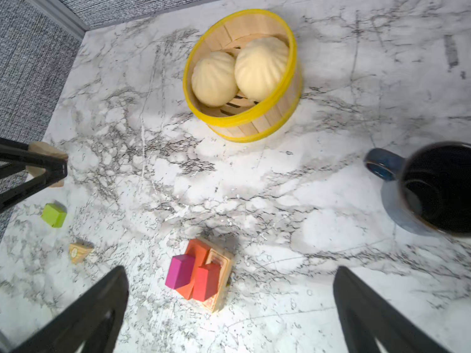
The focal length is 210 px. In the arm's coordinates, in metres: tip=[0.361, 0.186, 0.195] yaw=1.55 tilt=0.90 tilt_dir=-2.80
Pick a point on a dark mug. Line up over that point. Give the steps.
Dark mug: at (451, 189)
Where the gripper would land: (290, 255)
Error right in the picture ≈ 0.152 m
Error up in the picture ≈ 0.056 m
Picture right, in the arm's axes = (cos(yaw), sin(yaw)) = (cos(1.55), sin(1.55)) = (0.021, 1.000)
Picture up, in the arm's axes = (-sin(yaw), cos(yaw)) = (-1.000, 0.021)
Move = error right × picture right + error up × picture up = 0.152 × (0.021, 1.000) + 0.056 × (-1.000, 0.021) = (-0.053, 0.153) m
Goal = tip + move = (0.361, 0.186) + (-0.053, 0.153) = (0.308, 0.339) m
Distance to move = √((-0.053)² + 0.153²) = 0.162 m
Already lined up (within 0.02 m)? 0.162 ≥ 0.02, so no
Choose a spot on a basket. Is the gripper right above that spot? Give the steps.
Basket: at (243, 121)
Where the gripper would land: (290, 255)
Error right in the picture ≈ -0.032 m
Error up in the picture ≈ 0.143 m
Picture right, in the arm's axes = (cos(yaw), sin(yaw)) = (cos(1.55), sin(1.55)) = (0.021, 1.000)
Picture up, in the arm's axes = (-sin(yaw), cos(yaw)) = (-1.000, 0.021)
Move = error right × picture right + error up × picture up = -0.032 × (0.021, 1.000) + 0.143 × (-1.000, 0.021) = (-0.144, -0.029) m
Goal = tip + move = (0.361, 0.186) + (-0.144, -0.029) = (0.217, 0.157) m
Distance to move = √((-0.144)² + (-0.029)²) = 0.147 m
Lined up (within 0.02 m)? 0.147 ≥ 0.02, so no
